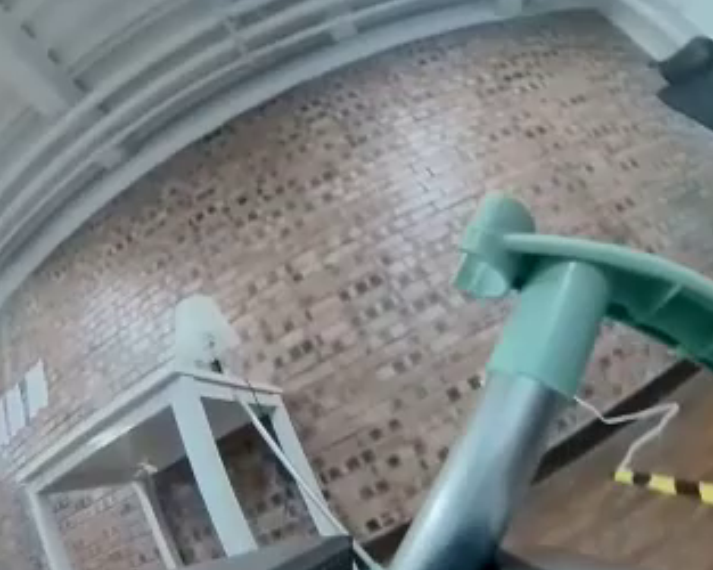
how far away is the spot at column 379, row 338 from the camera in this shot Approx. 1.3 meters.
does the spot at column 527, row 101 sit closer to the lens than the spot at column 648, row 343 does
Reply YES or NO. NO.
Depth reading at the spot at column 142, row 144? Approx. 2.1 meters.
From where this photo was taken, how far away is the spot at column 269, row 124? Approx. 1.9 meters.
